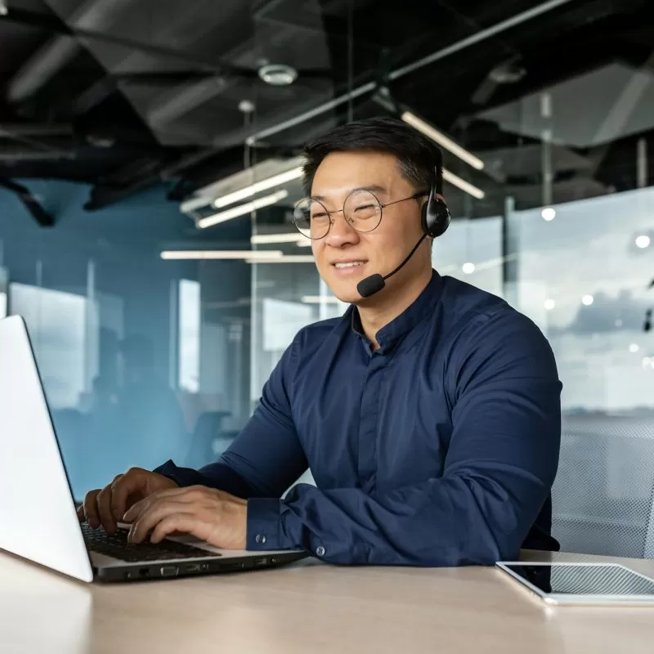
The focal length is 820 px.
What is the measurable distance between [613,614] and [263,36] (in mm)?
4743

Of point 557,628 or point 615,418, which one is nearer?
point 557,628

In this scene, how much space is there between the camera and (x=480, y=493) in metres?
1.16

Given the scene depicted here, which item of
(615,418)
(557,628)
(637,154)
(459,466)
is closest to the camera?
(557,628)

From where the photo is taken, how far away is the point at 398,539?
3.61 ft

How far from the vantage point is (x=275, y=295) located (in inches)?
197

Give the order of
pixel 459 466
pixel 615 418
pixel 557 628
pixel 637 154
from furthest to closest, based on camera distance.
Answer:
pixel 637 154, pixel 615 418, pixel 459 466, pixel 557 628

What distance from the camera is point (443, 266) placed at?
487 centimetres

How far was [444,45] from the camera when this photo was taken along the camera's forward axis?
505 centimetres

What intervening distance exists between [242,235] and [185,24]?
1357 mm

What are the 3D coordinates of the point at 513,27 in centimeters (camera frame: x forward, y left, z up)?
(485, -111, 178)

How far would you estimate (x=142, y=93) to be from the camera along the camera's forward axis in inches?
210

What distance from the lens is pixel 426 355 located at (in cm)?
155

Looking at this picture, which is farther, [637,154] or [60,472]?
[637,154]

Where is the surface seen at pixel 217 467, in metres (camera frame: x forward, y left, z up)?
(1.65, 0.22, -0.28)

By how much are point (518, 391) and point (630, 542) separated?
1.46ft

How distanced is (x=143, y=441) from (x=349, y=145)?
12.6ft

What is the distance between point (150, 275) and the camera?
17.1ft

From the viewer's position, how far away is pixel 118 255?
204 inches

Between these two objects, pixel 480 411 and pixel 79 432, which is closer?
pixel 480 411

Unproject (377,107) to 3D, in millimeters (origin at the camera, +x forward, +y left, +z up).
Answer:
(5023, -310, 1352)

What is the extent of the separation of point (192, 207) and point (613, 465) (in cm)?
414

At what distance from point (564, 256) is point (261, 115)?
6.74 feet
